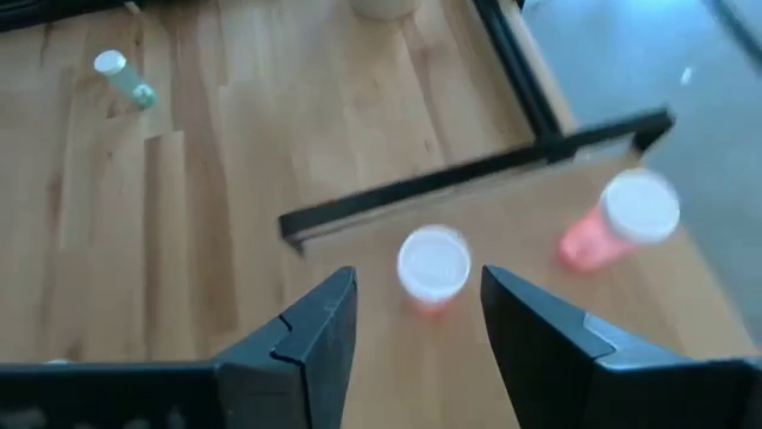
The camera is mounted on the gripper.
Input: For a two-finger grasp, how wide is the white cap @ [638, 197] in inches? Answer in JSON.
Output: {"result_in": 1.1}
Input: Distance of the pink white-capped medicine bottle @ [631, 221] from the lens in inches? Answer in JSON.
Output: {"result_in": 5.6}
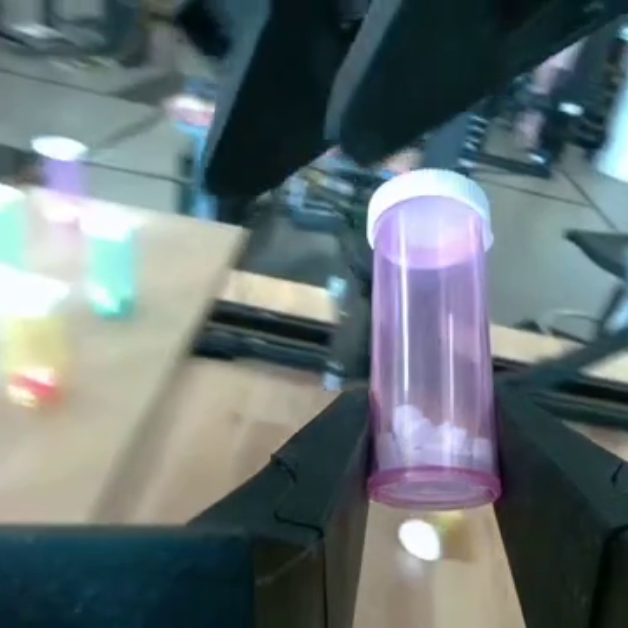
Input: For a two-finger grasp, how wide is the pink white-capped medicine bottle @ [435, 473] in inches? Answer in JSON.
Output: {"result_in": 0.8}
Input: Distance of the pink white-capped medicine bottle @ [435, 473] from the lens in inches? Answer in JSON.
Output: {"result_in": 3.5}
